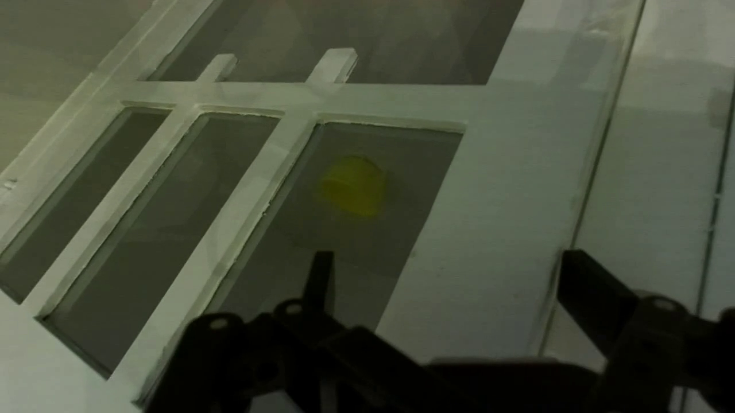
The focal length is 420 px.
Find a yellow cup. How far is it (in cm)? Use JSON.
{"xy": [355, 184], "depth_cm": 23.7}
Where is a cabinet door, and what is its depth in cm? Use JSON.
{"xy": [264, 169], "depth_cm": 26.1}
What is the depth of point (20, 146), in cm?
43.1
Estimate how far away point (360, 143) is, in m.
0.26
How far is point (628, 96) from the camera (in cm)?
20.8
